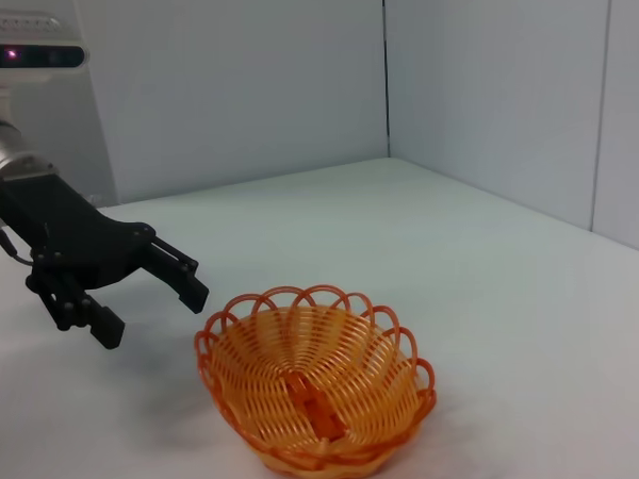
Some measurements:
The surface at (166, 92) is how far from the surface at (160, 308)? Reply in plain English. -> The surface at (160, 308) and the surface at (166, 92) are 38.8 centimetres apart.
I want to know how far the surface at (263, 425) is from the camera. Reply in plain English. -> The estimated depth of the surface at (263, 425) from the camera is 36.2 centimetres.
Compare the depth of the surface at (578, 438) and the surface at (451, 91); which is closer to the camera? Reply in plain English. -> Comparing the surface at (578, 438) with the surface at (451, 91), the nearer to the camera is the surface at (578, 438).
